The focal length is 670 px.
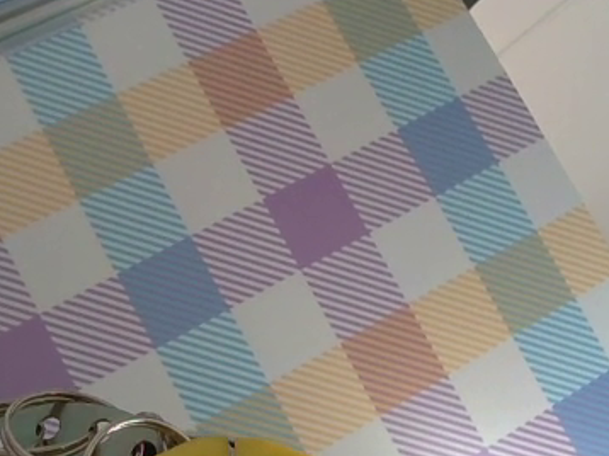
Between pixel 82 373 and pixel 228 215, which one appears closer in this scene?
pixel 82 373

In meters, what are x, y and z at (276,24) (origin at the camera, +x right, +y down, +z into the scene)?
(-0.033, -0.234, 0.767)

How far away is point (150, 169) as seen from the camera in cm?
71.0

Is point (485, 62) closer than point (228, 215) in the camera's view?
No

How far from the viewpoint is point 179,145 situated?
28.37 inches

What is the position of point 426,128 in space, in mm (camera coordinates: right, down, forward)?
(138, -115, 787)

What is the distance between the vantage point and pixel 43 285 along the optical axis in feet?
2.184

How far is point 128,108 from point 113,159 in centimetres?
6.0

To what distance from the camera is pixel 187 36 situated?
0.740 meters

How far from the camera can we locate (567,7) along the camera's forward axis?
2243 millimetres

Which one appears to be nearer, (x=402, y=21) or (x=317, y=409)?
(x=317, y=409)

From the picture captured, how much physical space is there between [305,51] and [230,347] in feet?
1.129

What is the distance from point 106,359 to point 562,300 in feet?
1.674

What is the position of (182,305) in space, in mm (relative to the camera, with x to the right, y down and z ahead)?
(-129, 81, 697)

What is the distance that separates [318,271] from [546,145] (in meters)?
0.314

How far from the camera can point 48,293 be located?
2.184 feet

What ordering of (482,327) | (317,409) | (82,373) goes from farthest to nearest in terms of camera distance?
(482,327) > (317,409) > (82,373)

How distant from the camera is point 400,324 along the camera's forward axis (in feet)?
2.452

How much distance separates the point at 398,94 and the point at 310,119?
4.34 inches

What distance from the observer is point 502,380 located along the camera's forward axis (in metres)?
0.764

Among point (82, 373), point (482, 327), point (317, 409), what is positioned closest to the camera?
point (82, 373)

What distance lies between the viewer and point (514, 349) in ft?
2.530

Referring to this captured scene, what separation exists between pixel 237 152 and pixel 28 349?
0.995 ft
